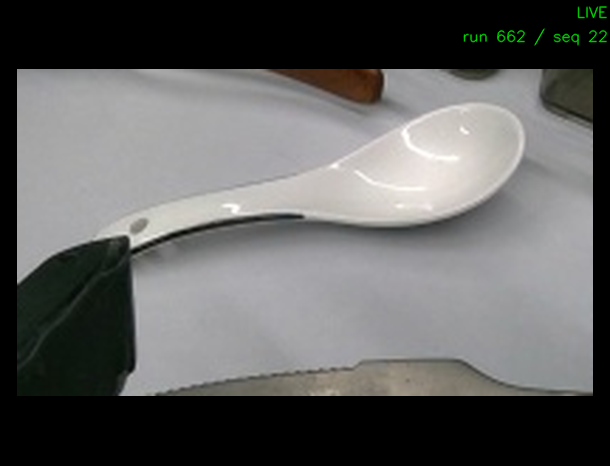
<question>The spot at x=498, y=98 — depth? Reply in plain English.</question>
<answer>As far as I can tell, the spot at x=498, y=98 is 22.1 centimeters from the camera.</answer>
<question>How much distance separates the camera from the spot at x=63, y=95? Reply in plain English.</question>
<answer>The depth of the spot at x=63, y=95 is 25.7 centimeters.</answer>
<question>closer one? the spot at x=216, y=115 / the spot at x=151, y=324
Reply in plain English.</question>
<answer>When the spot at x=216, y=115 and the spot at x=151, y=324 are compared by distance to the camera, the closer is the spot at x=151, y=324.</answer>
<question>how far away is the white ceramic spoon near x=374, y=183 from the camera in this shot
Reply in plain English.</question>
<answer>The white ceramic spoon near x=374, y=183 lies at roughly 18.5 centimeters from the camera.</answer>
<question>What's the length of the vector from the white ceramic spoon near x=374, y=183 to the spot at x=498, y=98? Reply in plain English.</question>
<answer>The white ceramic spoon near x=374, y=183 and the spot at x=498, y=98 are 6.9 centimeters apart.</answer>
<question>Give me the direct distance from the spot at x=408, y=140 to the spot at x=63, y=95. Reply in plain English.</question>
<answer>The direct distance between the spot at x=408, y=140 and the spot at x=63, y=95 works out to 15.1 centimeters.</answer>
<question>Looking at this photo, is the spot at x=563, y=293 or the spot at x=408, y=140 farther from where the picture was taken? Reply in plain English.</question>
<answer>Depth comparison of the spot at x=563, y=293 and the spot at x=408, y=140: the farther is the spot at x=408, y=140.</answer>
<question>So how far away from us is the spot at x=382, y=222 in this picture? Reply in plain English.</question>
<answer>Seen from the camera, the spot at x=382, y=222 lies at a depth of 17.4 centimeters.</answer>
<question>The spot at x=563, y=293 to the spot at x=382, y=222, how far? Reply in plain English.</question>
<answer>The distance separating the spot at x=563, y=293 and the spot at x=382, y=222 is roughly 5.2 centimeters.</answer>
